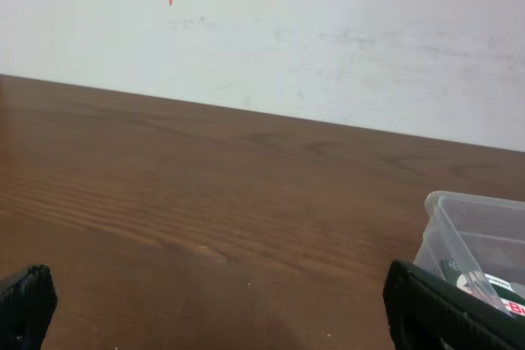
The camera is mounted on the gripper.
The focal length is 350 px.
The fingertips would draw even with the container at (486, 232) after a forward move of 0.159 metres.
The side offset from the fingertips to the container works out to 0.228 metres right.
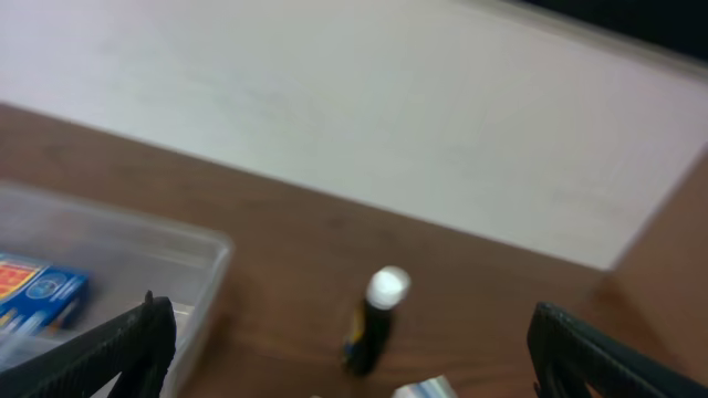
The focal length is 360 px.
The fingertips would draw even with the white cap after a forward move of 0.189 metres.
The side offset from the fingertips to the bottle works out to 0.013 metres right.
